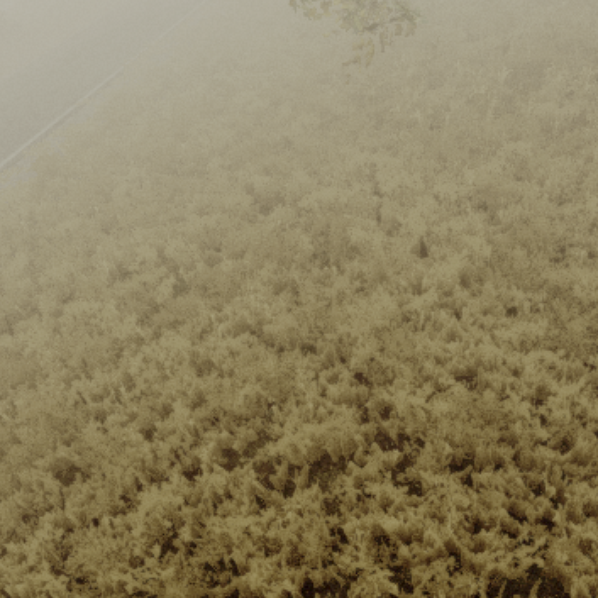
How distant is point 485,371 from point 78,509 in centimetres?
480

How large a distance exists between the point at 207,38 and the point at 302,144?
34.6ft

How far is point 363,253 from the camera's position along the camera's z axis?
826 cm

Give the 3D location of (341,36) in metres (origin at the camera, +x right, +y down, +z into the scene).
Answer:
(1.20, -7.95, 16.53)

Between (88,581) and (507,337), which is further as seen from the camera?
(507,337)

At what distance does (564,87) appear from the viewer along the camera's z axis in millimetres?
10538

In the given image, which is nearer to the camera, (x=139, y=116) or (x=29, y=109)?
(x=139, y=116)

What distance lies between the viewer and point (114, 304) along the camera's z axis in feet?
26.6

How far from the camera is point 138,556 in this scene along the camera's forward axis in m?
5.51

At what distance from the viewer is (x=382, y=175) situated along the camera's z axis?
9253mm

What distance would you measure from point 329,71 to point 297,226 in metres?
6.79

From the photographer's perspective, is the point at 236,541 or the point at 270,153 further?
the point at 270,153

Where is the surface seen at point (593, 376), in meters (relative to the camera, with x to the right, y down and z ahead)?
(2.99, 0.79, 5.98)

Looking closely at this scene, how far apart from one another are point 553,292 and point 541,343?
1308 millimetres

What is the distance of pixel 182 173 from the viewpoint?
11958 millimetres

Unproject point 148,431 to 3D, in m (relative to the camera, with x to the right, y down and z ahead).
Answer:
(-1.94, 1.67, 6.74)

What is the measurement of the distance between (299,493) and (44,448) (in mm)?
3156

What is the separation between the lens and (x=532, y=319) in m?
6.66

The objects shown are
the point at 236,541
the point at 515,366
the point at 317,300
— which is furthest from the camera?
the point at 317,300

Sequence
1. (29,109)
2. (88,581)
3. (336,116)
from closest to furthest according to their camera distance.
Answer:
1. (88,581)
2. (336,116)
3. (29,109)

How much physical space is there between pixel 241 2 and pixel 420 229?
1907cm

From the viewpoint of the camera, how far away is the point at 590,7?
13.7 m

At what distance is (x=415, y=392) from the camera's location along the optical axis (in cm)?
602
